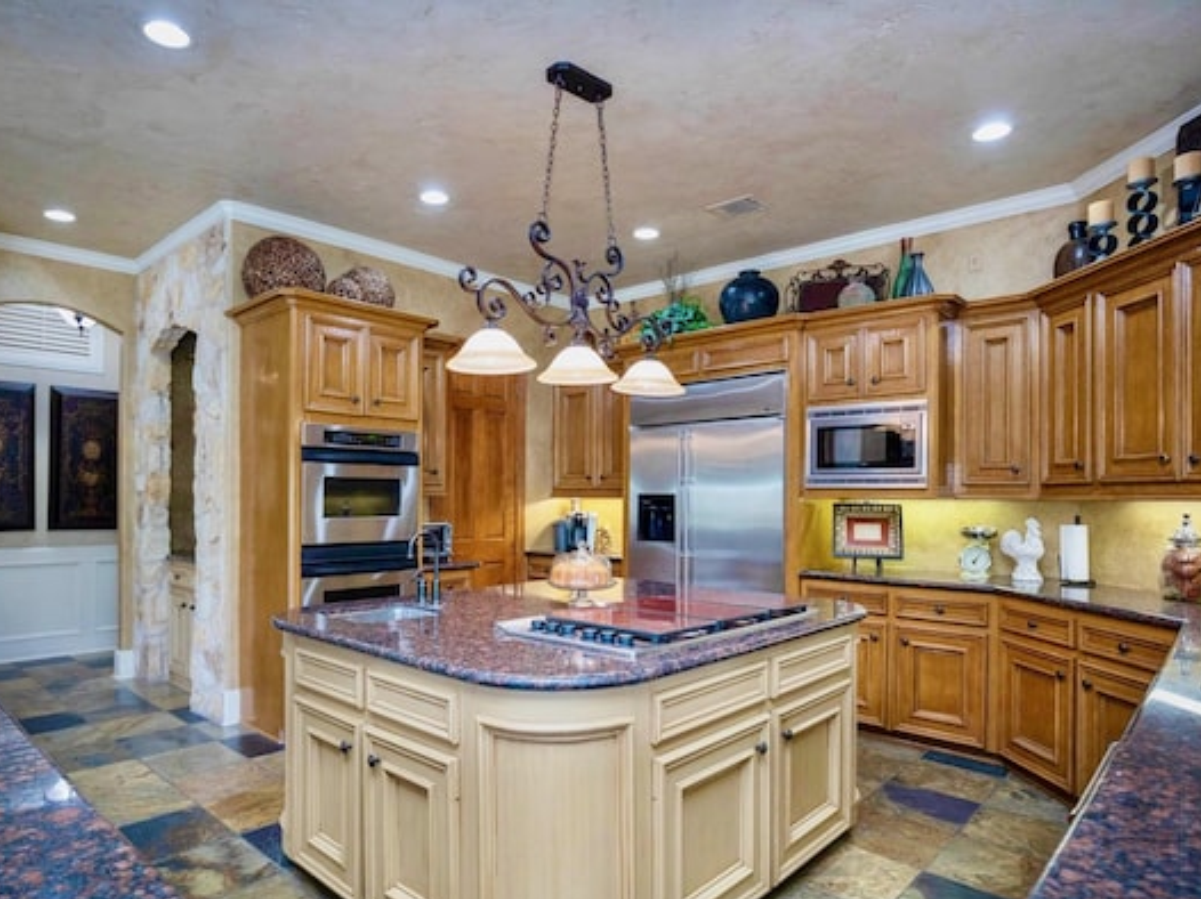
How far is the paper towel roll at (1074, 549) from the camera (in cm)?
387.3
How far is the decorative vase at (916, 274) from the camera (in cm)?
432.8
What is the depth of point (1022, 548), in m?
4.066
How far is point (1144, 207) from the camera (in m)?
3.385
